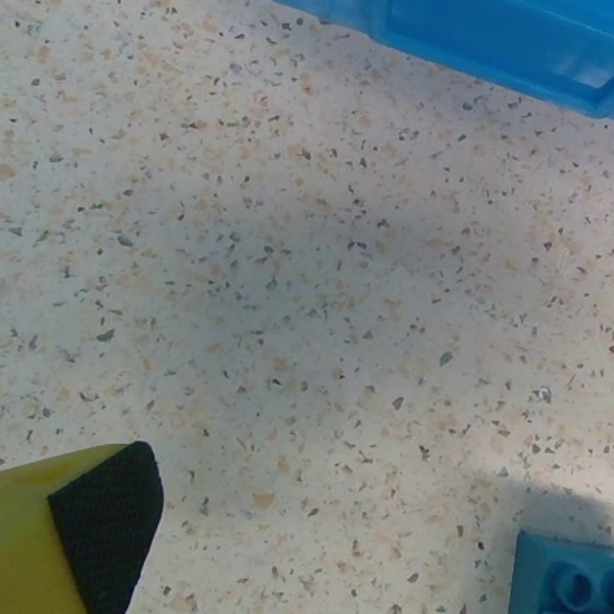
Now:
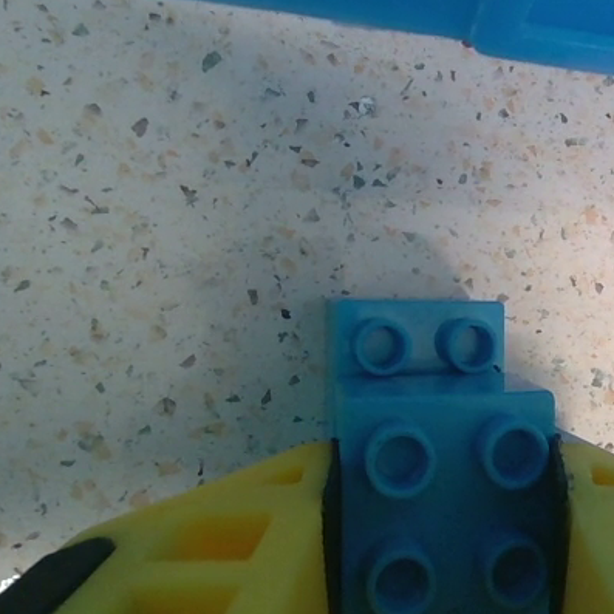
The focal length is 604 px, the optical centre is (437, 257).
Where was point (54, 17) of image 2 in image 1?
[353, 326]
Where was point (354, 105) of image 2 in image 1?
[536, 393]
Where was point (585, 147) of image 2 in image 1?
out of view
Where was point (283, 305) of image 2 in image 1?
[480, 539]
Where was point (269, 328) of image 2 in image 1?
[469, 556]
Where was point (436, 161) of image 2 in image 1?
[589, 435]
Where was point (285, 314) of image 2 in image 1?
[480, 546]
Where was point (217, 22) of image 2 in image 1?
[451, 331]
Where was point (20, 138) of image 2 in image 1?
[324, 407]
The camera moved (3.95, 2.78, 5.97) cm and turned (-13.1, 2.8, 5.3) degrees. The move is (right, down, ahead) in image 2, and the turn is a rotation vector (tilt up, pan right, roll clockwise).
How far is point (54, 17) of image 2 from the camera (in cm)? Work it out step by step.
Match in image 1: (353, 326)
Lens distortion: small
With the camera's turn undone = (353, 326) rotated by (13.1, -2.8, -5.3) degrees = (323, 196)
Shift in x = 323 - 54 = 269 px
Pixels from centre = 323 - 437 = -114 px
Depth = (focal length * move right - pixels from centre * move ahead) / shift = (604 * 3.95 - (-114) * 5.97) / 269 = (2385.8 - (-680.58)) / 269 = 3066.38 / 269 = 11.4 cm
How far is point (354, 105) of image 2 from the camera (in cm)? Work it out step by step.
Match in image 1: (536, 393)
Lens distortion: small
With the camera's turn undone = (536, 393) rotated by (13.1, -2.8, -5.3) degrees = (509, 244)
Shift in x = 509 - 354 = 155 px
Pixels from centre = 509 - 437 = 72 px
Depth = (focal length * move right - pixels from centre * move ahead) / shift = (604 * 3.95 - 72 * 5.97) / 155 = (2385.8 - 429.84) / 155 = 1955.96 / 155 = 12.6 cm
